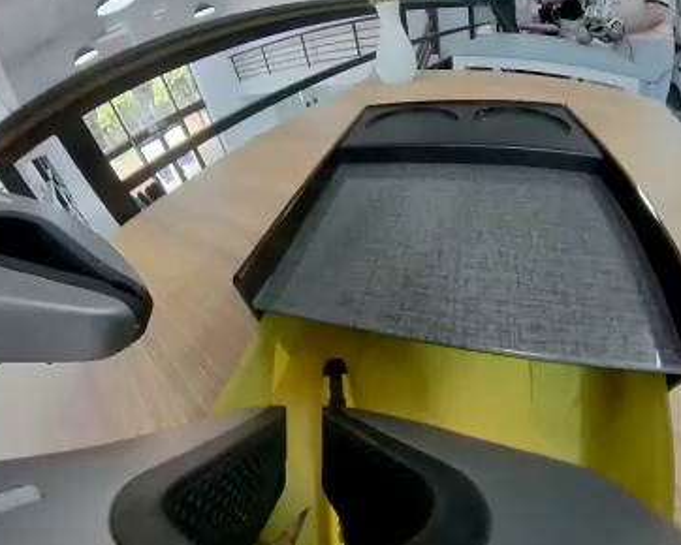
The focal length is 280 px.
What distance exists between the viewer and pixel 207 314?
0.235 m

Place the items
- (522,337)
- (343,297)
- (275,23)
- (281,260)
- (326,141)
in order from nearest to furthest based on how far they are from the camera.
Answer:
(522,337) → (343,297) → (281,260) → (326,141) → (275,23)

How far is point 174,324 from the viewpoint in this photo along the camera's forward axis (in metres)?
0.234

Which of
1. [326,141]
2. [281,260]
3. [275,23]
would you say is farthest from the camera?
[275,23]

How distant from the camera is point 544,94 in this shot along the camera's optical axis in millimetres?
479

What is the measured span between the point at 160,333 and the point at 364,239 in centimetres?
20.4

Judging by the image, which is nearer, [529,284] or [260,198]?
[529,284]

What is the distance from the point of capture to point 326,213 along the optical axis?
17.9 centimetres

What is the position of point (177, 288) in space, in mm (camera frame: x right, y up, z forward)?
(-167, -18, 265)

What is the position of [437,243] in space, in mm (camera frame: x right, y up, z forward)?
(51, 15, 147)

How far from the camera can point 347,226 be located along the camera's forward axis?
0.168m

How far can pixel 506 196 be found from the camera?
162 millimetres

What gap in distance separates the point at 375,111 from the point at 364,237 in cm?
17.5

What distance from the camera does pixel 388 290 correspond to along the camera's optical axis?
132 mm

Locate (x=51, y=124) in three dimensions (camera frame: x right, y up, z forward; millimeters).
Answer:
(-531, 277, 332)

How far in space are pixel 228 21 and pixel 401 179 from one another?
0.716 m

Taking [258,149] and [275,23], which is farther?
[275,23]

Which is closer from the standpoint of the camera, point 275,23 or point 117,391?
point 117,391

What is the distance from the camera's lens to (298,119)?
0.595 metres

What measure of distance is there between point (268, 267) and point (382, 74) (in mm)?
733

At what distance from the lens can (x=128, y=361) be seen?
0.211 metres

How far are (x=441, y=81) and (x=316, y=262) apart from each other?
0.723 m

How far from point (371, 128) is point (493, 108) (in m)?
0.116
